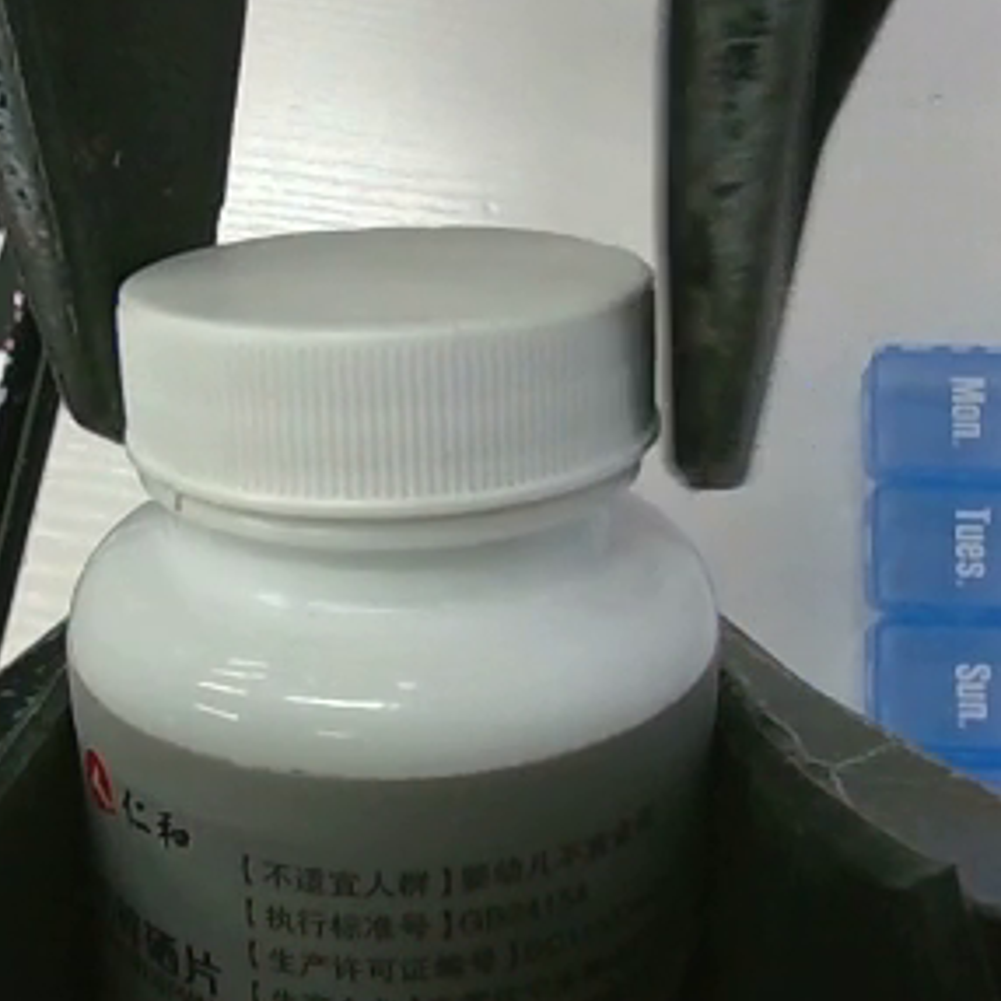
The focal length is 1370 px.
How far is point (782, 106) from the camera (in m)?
0.080
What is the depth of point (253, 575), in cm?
8.7
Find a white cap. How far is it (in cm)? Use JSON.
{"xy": [344, 372], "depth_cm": 8.1}
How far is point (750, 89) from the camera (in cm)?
8.0
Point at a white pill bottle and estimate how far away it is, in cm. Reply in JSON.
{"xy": [393, 645], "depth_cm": 8.4}
